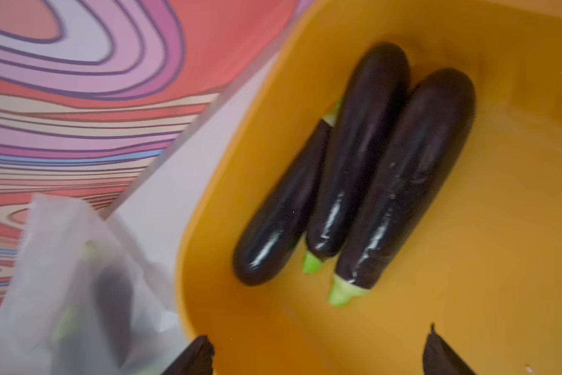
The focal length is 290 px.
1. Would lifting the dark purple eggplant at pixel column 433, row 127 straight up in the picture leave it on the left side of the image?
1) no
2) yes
1
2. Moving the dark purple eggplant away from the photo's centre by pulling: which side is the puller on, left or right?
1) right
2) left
1
